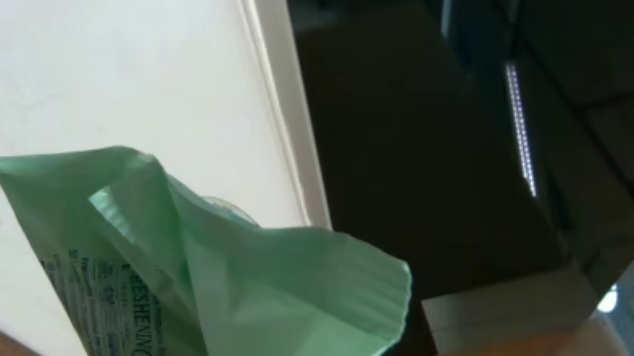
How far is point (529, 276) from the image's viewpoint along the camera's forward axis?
2.793ft

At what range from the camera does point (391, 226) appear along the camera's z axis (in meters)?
0.636

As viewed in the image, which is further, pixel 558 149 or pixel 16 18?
pixel 558 149

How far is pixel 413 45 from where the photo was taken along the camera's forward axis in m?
0.439

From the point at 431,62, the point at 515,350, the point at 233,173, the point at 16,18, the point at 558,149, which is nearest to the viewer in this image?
the point at 16,18

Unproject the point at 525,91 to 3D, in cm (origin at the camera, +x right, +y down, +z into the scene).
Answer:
(19.6, -8.2, 52.8)

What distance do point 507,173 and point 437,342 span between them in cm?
39.6

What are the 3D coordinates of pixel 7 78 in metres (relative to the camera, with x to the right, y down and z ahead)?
(-0.190, -0.062, 0.304)

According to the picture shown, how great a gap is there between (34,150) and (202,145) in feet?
0.392

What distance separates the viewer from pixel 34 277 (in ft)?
1.562

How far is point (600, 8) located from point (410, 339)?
0.560m

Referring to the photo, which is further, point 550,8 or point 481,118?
point 481,118

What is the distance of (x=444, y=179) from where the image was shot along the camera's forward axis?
0.596m

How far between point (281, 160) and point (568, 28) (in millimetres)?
277

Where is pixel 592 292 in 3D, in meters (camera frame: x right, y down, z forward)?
(0.465, 0.196, 0.931)

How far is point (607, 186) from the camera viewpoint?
70.2cm

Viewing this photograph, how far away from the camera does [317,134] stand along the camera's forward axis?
1.533 feet

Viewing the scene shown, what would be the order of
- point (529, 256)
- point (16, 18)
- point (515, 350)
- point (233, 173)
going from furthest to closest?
point (515, 350) > point (529, 256) > point (233, 173) > point (16, 18)

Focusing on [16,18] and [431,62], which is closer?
[16,18]

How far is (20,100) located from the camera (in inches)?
12.54

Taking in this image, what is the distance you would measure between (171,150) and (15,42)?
0.424 feet

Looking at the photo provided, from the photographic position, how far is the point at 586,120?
1.930 ft

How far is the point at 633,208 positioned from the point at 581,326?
0.926ft
